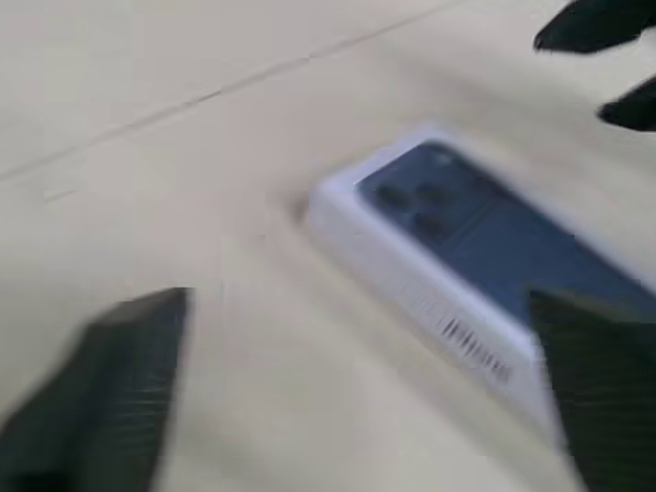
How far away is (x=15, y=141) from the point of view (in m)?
0.218

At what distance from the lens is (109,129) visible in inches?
9.40

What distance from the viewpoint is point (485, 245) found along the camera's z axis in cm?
22.1

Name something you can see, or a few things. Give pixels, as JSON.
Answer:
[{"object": "box", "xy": [518, 284]}]

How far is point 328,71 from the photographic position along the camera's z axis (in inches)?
12.75

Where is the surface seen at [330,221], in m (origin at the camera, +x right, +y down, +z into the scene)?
(0.001, -0.010, 0.226)

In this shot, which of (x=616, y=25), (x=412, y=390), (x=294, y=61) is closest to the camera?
(x=412, y=390)

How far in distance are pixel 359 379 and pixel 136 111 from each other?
161 millimetres

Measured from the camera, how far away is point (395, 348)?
0.662 feet

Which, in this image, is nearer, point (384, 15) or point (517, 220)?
point (517, 220)

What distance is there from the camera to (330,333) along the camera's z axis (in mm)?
198

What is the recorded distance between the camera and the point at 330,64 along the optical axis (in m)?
0.331

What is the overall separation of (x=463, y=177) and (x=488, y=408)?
103 millimetres

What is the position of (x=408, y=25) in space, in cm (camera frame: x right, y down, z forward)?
(5.8, -16.1, 40.2)

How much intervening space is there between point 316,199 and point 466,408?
0.099 m

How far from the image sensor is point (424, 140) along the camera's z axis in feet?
0.851

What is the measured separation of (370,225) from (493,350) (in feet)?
0.214

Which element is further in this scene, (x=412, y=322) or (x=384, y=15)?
(x=384, y=15)
